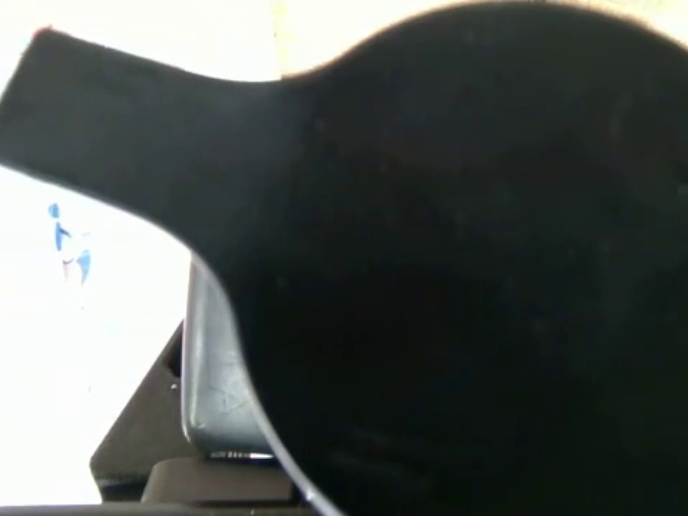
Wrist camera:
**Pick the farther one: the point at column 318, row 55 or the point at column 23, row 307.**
The point at column 23, row 307 is the more distant one.

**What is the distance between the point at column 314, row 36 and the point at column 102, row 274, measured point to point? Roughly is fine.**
About 172 mm apart.

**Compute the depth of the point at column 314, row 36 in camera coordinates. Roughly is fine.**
About 232 mm.

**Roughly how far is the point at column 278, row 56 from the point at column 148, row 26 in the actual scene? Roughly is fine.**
About 70 mm apart.

